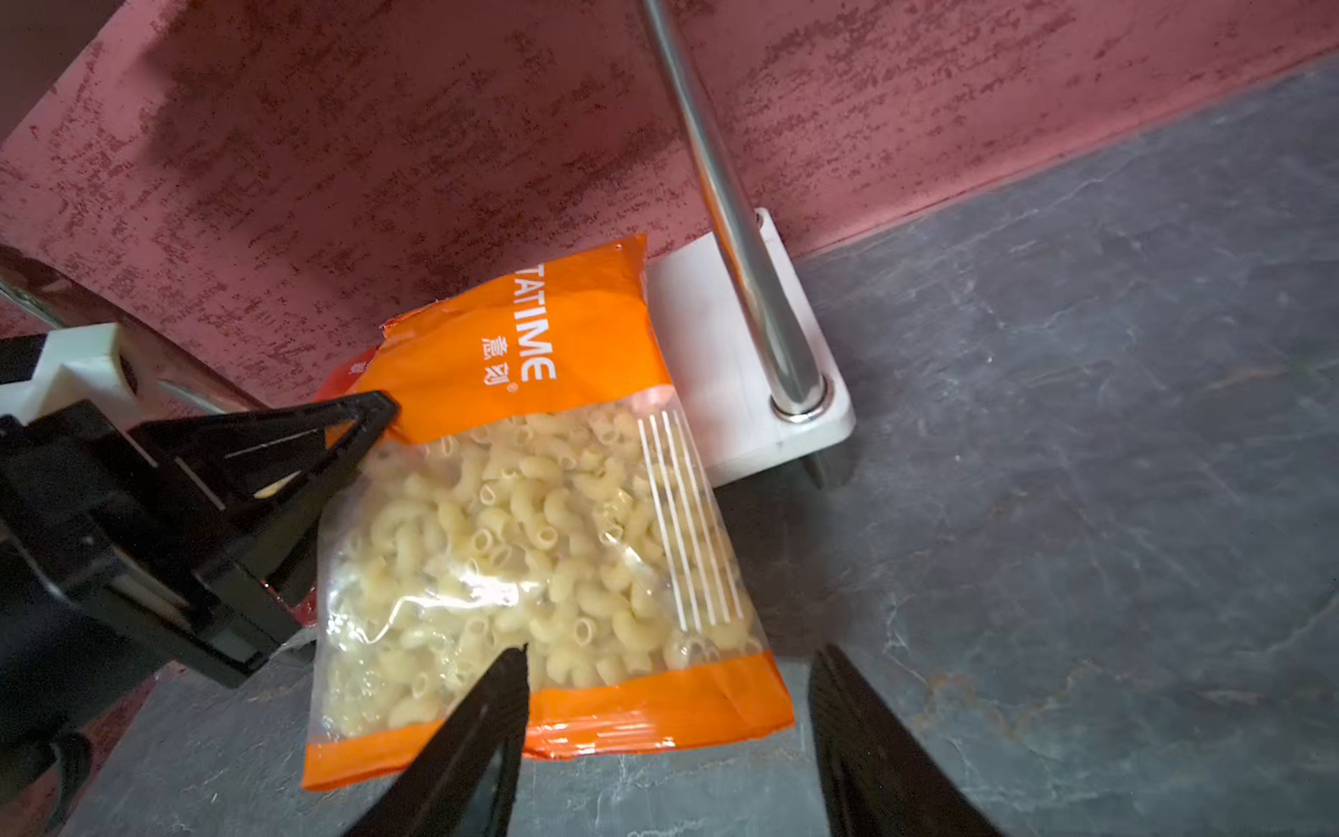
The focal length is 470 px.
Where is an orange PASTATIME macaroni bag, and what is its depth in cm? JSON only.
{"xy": [527, 524], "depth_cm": 17.8}
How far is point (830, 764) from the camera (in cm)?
7.6
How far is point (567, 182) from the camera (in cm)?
39.3
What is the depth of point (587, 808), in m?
0.23
